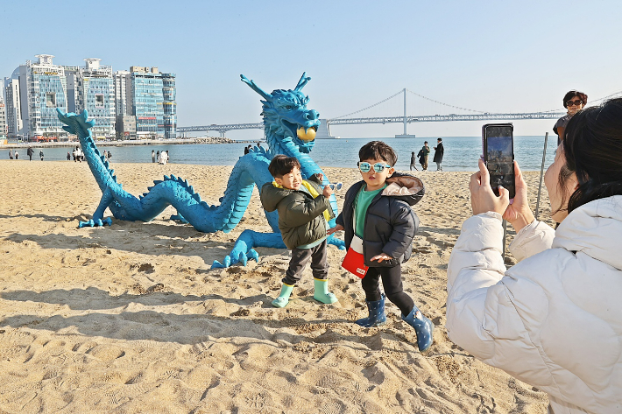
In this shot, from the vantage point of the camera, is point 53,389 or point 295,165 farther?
point 295,165

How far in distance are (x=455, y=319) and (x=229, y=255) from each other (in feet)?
12.8

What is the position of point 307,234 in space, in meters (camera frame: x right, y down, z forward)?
(-0.03, 0.19, 3.22)

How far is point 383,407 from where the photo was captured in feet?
6.97

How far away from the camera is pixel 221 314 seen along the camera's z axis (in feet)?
10.8

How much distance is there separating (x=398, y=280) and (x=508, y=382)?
2.62 feet

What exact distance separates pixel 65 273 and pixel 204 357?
2.38 meters

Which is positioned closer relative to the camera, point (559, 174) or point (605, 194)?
point (605, 194)

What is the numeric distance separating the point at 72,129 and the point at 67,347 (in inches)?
220

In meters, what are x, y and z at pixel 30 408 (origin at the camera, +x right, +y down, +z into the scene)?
(-1.29, 0.93, 2.07)

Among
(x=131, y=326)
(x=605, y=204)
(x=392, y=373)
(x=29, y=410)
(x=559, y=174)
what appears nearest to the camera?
(x=605, y=204)

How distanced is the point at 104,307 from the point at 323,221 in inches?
70.0

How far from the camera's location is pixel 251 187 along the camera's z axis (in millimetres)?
5570

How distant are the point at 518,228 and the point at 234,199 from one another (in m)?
4.46

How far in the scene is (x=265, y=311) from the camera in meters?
3.37

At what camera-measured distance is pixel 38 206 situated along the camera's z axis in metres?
8.36

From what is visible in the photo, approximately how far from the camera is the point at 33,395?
2180mm

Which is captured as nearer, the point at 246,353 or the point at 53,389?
the point at 53,389

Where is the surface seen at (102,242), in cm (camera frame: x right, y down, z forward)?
(-255, 44, 553)

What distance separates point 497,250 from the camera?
1.13 m

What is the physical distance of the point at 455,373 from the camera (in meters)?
2.47

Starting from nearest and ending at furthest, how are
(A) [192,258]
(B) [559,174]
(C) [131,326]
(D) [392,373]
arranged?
(B) [559,174] < (D) [392,373] < (C) [131,326] < (A) [192,258]

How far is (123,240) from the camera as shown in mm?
5699
